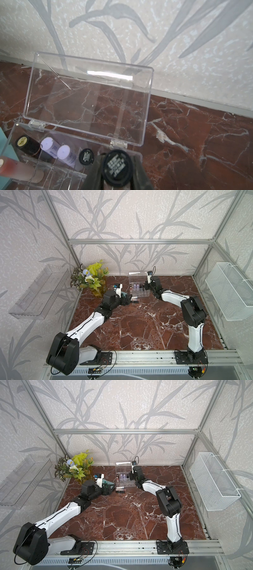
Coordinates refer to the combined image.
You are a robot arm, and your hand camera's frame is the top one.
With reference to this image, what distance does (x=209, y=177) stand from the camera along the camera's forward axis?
0.745 ft

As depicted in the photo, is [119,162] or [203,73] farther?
[203,73]

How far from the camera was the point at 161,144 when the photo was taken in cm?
25.4

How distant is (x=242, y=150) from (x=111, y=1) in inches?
15.05

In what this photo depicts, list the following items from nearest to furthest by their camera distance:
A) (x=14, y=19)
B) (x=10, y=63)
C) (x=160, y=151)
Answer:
(x=160, y=151) < (x=14, y=19) < (x=10, y=63)

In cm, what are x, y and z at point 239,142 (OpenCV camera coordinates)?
(23.0, 9.0, 27.0)

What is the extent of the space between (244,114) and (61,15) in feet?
1.640

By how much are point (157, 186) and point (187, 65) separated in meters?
0.247

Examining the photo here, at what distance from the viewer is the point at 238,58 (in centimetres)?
26.6

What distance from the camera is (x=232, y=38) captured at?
0.243 metres

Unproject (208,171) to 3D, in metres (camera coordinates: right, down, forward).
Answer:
(0.146, 0.129, 0.232)

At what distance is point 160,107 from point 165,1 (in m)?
0.206

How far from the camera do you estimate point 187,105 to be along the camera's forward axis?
31.5 cm

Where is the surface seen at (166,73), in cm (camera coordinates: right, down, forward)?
(10.5, -5.2, 32.7)

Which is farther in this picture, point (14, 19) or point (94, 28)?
point (14, 19)

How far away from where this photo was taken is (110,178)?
73 millimetres

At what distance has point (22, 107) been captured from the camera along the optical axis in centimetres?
28.0

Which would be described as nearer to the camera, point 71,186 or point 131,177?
point 131,177

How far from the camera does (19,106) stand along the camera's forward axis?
0.281 meters

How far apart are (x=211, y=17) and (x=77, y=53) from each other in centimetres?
32.4

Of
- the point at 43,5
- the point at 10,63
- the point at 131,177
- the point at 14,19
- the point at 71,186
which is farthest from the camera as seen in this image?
the point at 10,63

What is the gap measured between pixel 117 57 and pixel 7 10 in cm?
32.2

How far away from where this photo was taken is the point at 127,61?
32.5 cm
